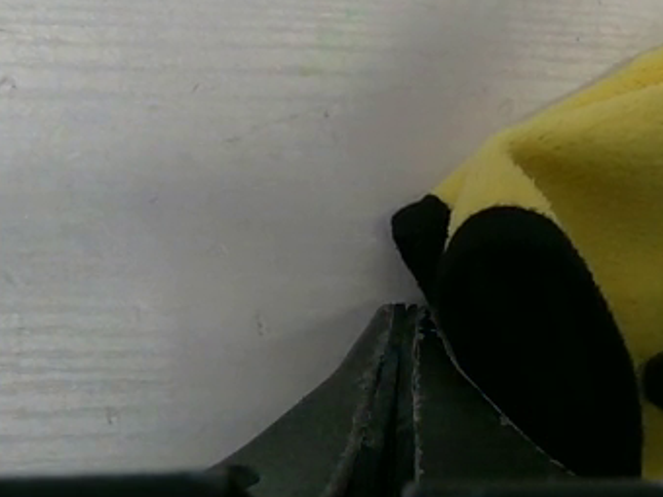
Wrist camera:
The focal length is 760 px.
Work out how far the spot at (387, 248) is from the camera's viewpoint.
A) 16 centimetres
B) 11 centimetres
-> A) 16 centimetres
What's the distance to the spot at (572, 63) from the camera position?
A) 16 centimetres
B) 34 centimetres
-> A) 16 centimetres
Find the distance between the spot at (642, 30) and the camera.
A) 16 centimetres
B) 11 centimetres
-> A) 16 centimetres
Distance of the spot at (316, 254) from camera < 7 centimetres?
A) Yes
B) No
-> B) No
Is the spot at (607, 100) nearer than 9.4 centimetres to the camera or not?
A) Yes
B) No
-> B) No
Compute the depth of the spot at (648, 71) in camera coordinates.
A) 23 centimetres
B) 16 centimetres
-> B) 16 centimetres
